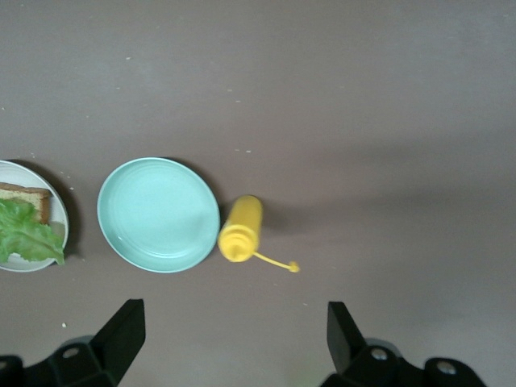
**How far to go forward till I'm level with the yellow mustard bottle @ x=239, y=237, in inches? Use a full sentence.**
Ignoring sideways offset, the yellow mustard bottle @ x=239, y=237 is ahead of the fingertips along the gripper's axis by 8.1in.

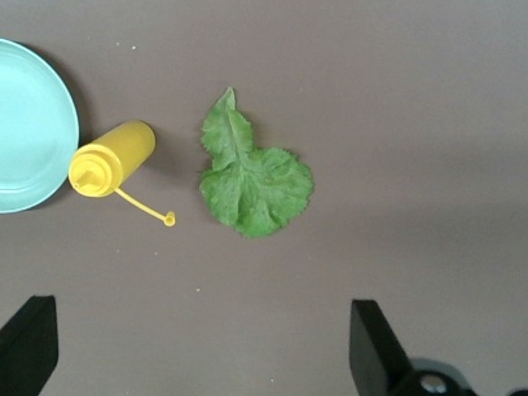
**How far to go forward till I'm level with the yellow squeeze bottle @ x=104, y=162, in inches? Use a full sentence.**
Ignoring sideways offset, the yellow squeeze bottle @ x=104, y=162 is ahead of the fingertips along the gripper's axis by 10.2in.

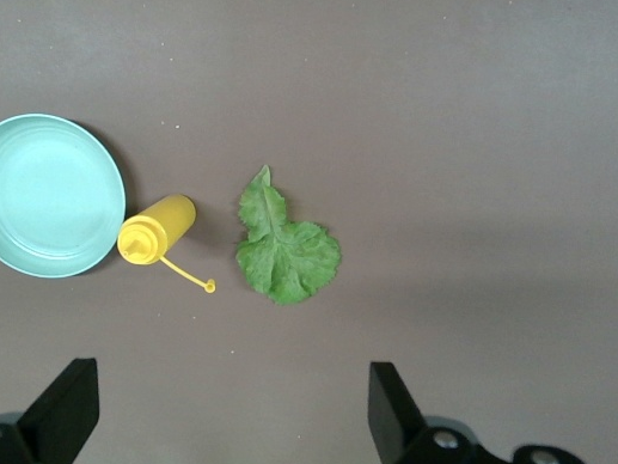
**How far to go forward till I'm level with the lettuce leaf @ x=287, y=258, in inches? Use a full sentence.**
Ignoring sideways offset, the lettuce leaf @ x=287, y=258 is ahead of the fingertips along the gripper's axis by 15.6in.

